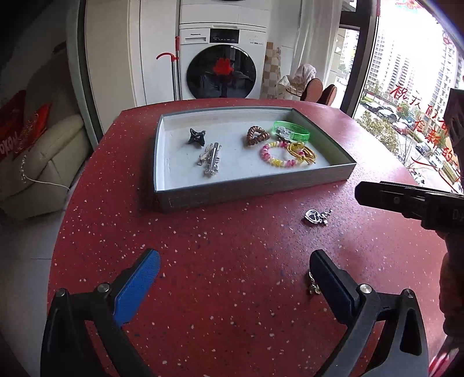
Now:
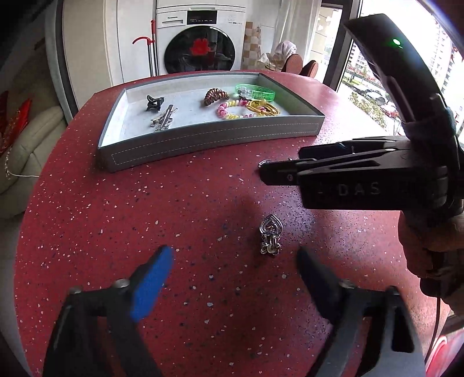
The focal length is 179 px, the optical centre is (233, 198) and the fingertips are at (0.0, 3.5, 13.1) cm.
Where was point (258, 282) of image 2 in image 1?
[307, 316]
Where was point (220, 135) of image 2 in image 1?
[270, 184]
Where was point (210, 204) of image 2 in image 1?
[267, 252]
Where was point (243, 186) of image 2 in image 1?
[293, 235]
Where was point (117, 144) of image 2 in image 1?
[176, 190]
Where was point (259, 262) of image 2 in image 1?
[308, 300]
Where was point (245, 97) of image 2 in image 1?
[284, 137]
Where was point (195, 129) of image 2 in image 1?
[249, 180]
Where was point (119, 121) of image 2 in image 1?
[162, 154]
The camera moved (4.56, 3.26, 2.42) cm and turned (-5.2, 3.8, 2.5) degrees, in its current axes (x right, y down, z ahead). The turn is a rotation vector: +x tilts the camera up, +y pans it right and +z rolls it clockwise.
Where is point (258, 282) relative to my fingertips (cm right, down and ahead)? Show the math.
In image 1: (307, 316)
Lens distortion: too large to triangulate
Estimated depth ~ 11.9 cm
Right of the camera ~ 1.8 cm
Down from the camera ~ 6.1 cm
Offset = (right, down, depth) - fingertips = (1.8, 6.1, 11.9) - (0.0, 3.5, 13.1) = (1.8, 2.6, -1.2) cm
Between the fingers? no
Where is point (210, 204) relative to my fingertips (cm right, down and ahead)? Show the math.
In image 1: (267, 252)
Lens distortion: small
Corrected for the turn = (267, 252) rotated by (5.2, -3.8, -2.5) degrees = (256, 233)
Shift in x = 256 - 210 = 46 px
Pixels from centre = 256 - 233 = 23 px
Depth = (focal length * move right - pixels from centre * move ahead) / shift = (179 * 4.56 - 23 * 2.42) / 46 = (816.24 - 55.66) / 46 = 760.58 / 46 = 16.5 cm
Right of the camera = (x - centre x) * depth / focal length = (210 - 233) * 16.5 / 179 = -2.1 cm
Down from the camera = (y - centre y) * depth / focal length = (204 - 198) * 16.5 / 179 = 0.6 cm
Offset = (right, down, depth) - fingertips = (-2.1, 0.6, 16.5) - (0.0, 3.5, 13.1) = (-2.1, -2.9, 3.4) cm
Between the fingers? no
